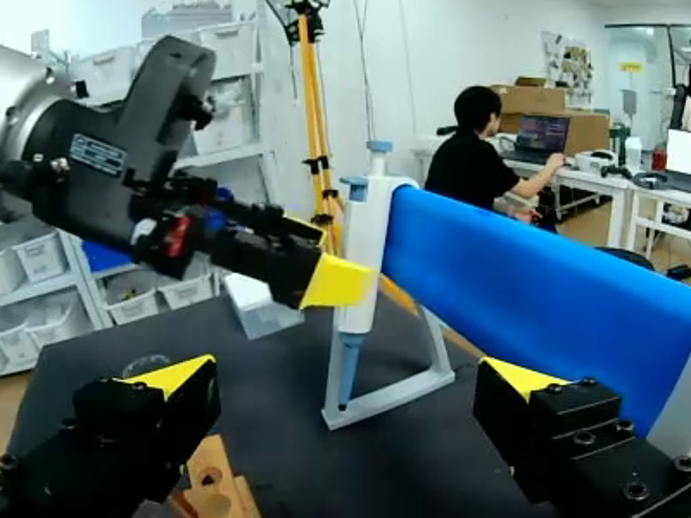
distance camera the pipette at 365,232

255 mm

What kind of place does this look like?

It looks like a lab or workshop with shelves of bins and a person working at a desk.

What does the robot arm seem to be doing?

It seems to be reaching for the pipette hanging on a stand.

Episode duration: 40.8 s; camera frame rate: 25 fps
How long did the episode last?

40.8 s

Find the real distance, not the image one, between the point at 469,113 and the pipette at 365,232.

1418 mm

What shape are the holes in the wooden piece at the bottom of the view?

Round

